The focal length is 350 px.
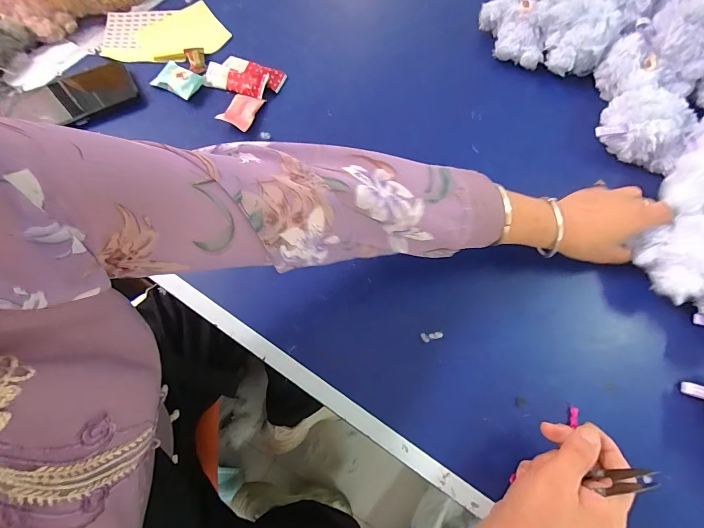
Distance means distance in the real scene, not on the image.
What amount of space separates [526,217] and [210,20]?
1.839ft

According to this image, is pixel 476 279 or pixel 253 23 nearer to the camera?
pixel 476 279

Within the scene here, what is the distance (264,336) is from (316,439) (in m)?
0.562

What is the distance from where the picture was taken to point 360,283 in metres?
0.409

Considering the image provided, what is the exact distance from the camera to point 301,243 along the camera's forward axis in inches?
10.41

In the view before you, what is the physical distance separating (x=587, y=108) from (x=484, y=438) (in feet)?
1.601

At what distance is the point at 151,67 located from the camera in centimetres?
50.8

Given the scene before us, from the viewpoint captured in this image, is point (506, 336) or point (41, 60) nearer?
point (506, 336)

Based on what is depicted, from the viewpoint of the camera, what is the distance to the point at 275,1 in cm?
59.4

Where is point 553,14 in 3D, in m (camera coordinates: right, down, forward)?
(0.289, -0.357, 0.508)

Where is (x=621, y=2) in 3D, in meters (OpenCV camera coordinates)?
(0.397, -0.386, 0.522)

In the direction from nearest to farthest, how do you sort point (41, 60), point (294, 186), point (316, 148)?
point (294, 186) → point (316, 148) → point (41, 60)

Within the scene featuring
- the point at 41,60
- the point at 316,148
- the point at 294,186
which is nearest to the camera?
the point at 294,186

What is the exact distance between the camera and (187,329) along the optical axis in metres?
0.503

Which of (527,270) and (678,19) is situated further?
(678,19)

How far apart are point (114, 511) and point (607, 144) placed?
672 millimetres

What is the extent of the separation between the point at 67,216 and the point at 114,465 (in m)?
0.199

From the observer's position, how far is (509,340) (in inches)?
15.58

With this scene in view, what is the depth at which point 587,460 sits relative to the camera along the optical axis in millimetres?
283

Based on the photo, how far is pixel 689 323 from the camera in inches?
16.11

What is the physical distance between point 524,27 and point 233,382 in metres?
0.696

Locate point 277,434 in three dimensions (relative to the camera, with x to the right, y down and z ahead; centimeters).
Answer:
(-15.6, 35.6, 73.9)

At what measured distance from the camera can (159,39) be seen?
526 mm
